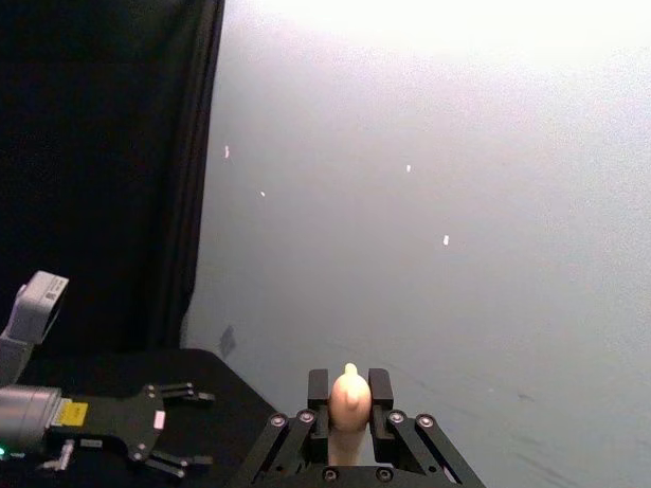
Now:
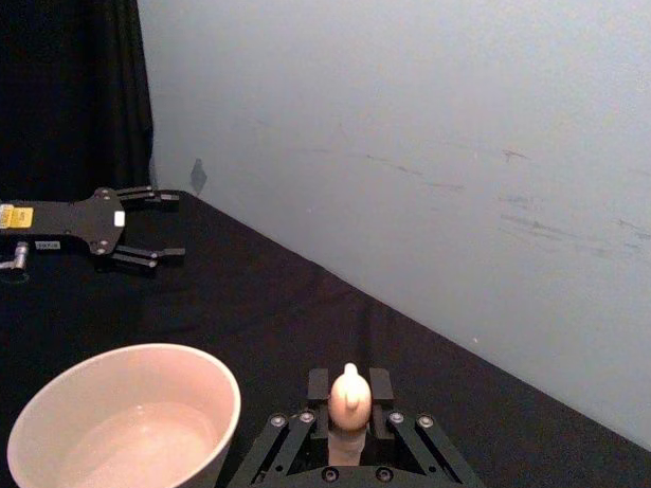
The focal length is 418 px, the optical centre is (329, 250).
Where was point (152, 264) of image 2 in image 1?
[181, 473]
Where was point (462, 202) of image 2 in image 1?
[478, 431]
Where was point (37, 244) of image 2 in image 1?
[82, 441]
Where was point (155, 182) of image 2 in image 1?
[184, 337]
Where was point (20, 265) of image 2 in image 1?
[64, 466]
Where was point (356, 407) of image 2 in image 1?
moved
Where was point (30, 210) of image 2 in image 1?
[85, 406]
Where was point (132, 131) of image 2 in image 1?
[175, 290]
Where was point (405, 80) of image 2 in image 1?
[429, 308]
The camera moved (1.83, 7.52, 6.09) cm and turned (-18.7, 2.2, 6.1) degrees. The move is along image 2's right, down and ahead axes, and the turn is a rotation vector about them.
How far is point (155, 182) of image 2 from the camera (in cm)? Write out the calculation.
Same point in image 1: (184, 337)
Lens distortion: small
Without the rotation = (184, 337) rotated by (18.7, -2.2, -6.1) degrees = (172, 215)
Disparity in y = 215 - 182 = 33 px
Pixels from centre = 215 - 250 = -35 px
Depth = (focal length * move down - pixels from centre * move ahead) / disparity = (418 * 7.52 - (-35) * 6.09) / 33 = (3143.36 - (-213.15)) / 33 = 3356.51 / 33 = 101.7 cm
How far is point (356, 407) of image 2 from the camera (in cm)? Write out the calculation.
Same point in image 1: it moved, so can't triangulate
Depth ~ 14.5 cm
